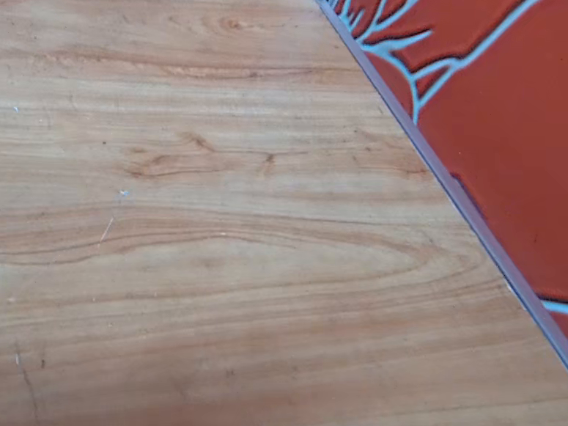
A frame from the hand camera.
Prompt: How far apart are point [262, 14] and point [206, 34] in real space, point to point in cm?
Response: ~6.1 cm

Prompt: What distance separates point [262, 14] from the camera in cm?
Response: Somewhere near 38.4 cm.

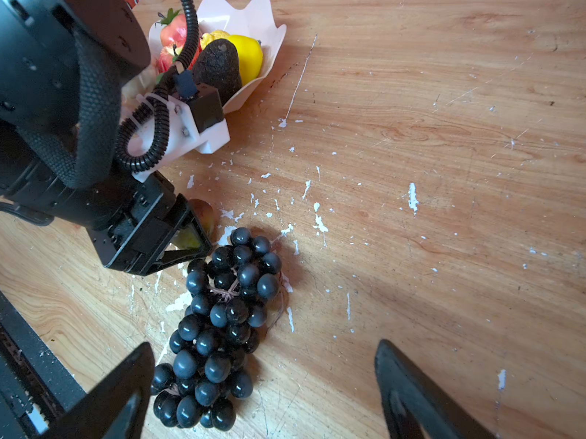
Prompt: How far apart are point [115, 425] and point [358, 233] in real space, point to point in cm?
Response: ~21.6 cm

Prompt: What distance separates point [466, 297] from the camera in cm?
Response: Somewhere near 21.2 cm.

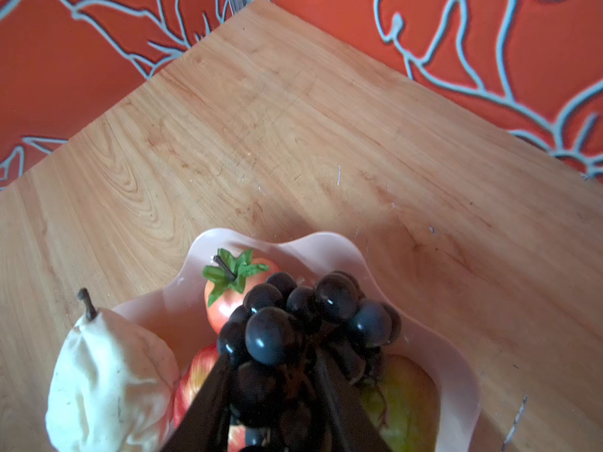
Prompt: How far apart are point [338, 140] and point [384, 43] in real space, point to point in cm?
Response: ~13.5 cm

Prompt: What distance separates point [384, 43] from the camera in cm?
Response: Somewhere near 32.2 cm.

